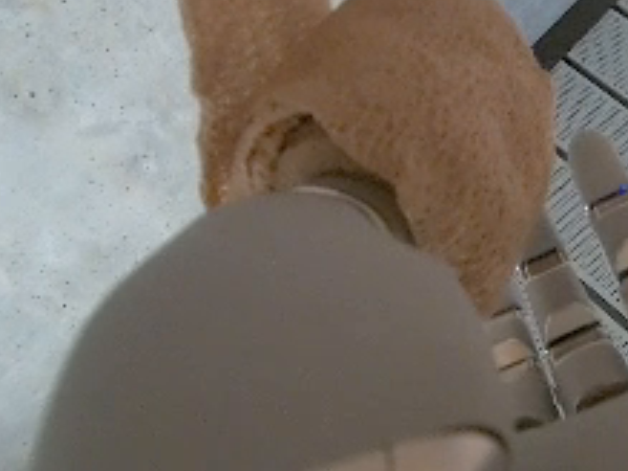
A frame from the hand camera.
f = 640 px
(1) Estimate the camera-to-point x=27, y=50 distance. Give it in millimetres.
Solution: 851 millimetres.
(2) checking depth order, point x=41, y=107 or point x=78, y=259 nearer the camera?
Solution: Point x=41, y=107.
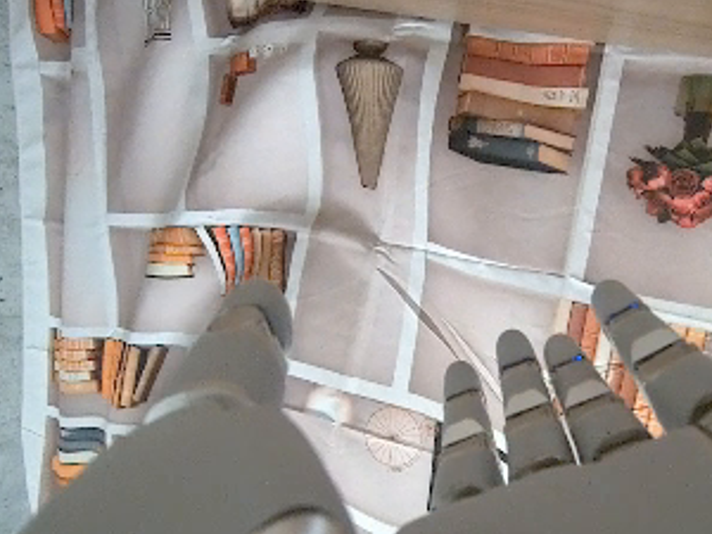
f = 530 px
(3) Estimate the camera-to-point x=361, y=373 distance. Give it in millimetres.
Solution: 595 millimetres.
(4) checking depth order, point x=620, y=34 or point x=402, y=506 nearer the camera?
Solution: Point x=620, y=34.
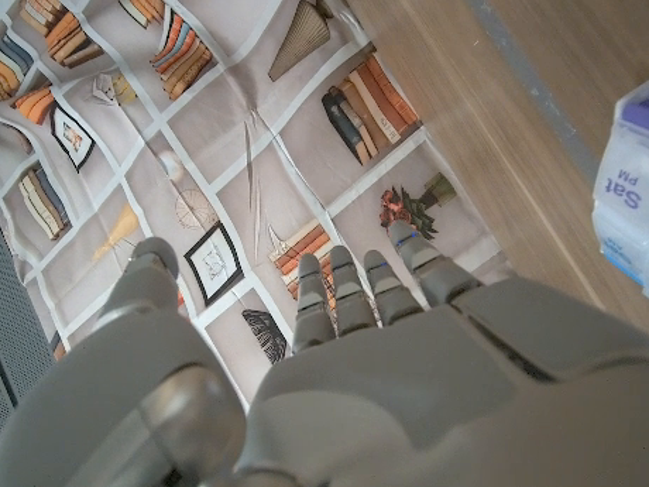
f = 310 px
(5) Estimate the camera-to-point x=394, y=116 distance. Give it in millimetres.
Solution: 505 millimetres.
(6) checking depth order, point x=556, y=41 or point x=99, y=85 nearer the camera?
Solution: Point x=556, y=41.
